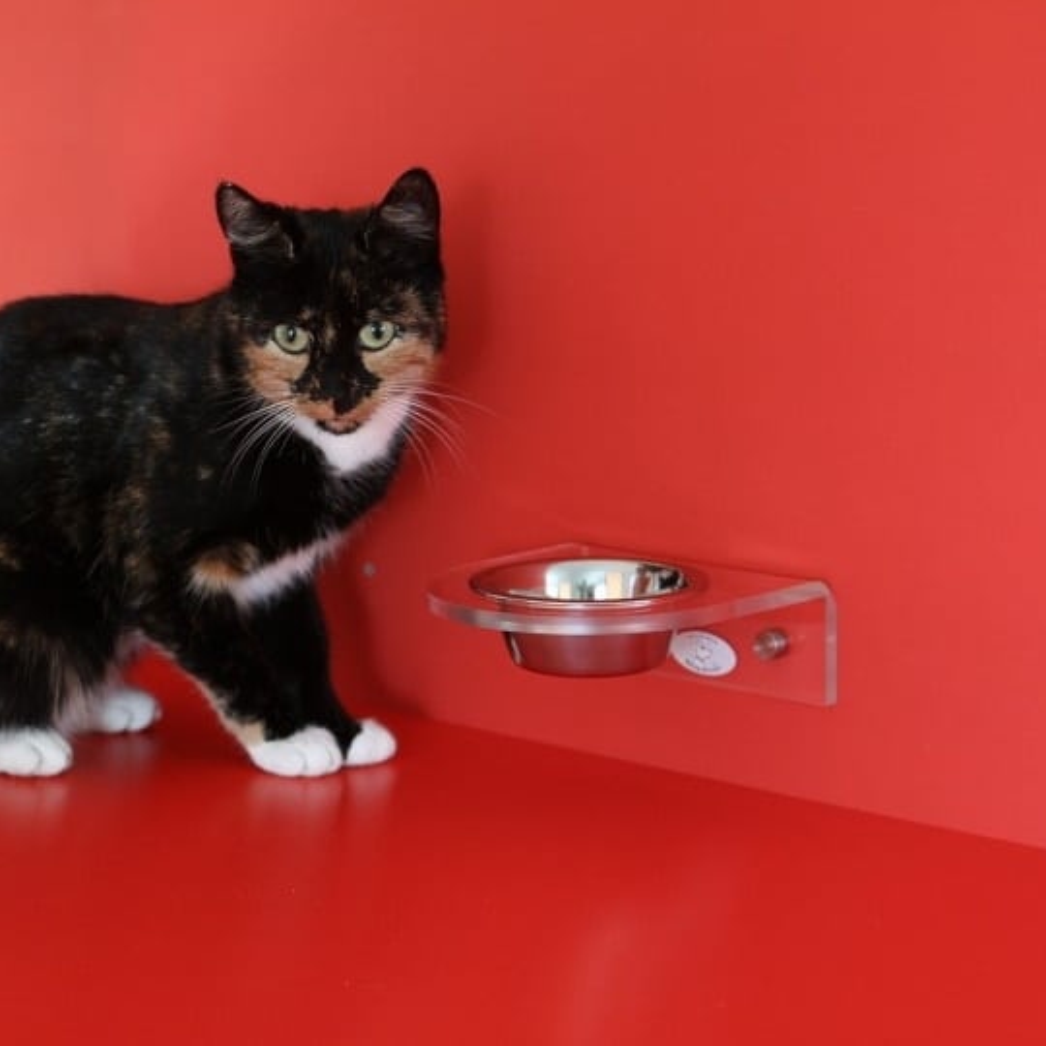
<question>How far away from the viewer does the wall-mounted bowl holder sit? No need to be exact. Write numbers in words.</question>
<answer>forty-two inches</answer>
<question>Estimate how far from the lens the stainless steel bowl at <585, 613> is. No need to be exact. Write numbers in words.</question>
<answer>forty-two inches</answer>
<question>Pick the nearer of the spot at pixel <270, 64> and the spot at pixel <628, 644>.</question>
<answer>the spot at pixel <628, 644></answer>
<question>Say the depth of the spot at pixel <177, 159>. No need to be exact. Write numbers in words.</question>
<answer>fifty-two inches</answer>
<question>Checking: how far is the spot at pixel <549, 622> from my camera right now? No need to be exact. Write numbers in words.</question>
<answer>forty-two inches</answer>
